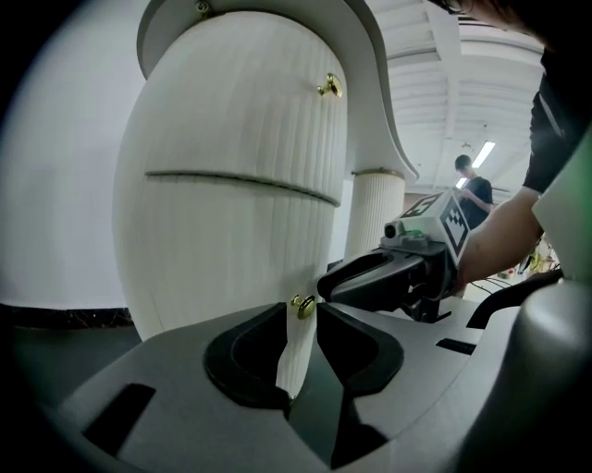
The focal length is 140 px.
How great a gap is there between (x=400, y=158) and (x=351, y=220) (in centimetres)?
38.7

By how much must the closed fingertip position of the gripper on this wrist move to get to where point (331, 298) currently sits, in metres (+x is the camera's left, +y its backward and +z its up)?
(-0.023, -0.017, -0.007)

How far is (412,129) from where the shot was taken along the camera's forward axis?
6.427 feet

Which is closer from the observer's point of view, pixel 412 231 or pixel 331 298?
pixel 331 298

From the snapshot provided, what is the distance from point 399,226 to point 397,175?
59.0cm

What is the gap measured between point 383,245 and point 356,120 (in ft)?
1.105

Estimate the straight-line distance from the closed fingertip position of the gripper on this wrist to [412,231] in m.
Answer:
0.151

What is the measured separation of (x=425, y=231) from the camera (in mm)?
127

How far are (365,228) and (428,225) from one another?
0.567 m

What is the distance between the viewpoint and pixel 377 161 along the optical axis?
0.501 meters

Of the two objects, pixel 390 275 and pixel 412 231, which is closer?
pixel 390 275

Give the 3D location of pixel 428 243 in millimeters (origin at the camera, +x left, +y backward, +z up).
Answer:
(-140, -120, -7)

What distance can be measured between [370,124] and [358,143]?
116 millimetres

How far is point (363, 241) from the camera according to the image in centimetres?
65.6

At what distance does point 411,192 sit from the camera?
513.8cm

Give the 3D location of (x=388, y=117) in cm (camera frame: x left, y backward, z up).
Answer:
(-22.9, -25.6, 30.5)

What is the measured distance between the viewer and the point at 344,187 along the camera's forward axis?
45.95 inches

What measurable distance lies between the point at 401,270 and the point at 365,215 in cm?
59.5

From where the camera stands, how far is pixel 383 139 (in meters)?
0.347

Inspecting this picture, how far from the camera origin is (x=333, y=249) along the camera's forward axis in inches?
46.99

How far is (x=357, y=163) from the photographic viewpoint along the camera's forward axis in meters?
0.567

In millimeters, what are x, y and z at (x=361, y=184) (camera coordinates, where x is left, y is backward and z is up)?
(-315, -658, 268)
